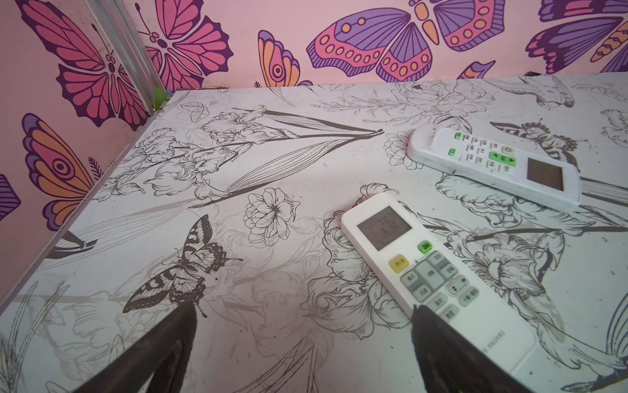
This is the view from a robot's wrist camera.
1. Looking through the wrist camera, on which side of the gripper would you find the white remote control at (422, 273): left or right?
Right.
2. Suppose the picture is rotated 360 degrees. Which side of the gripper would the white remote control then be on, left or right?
Right.
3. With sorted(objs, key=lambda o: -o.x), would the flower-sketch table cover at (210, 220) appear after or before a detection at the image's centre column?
After.
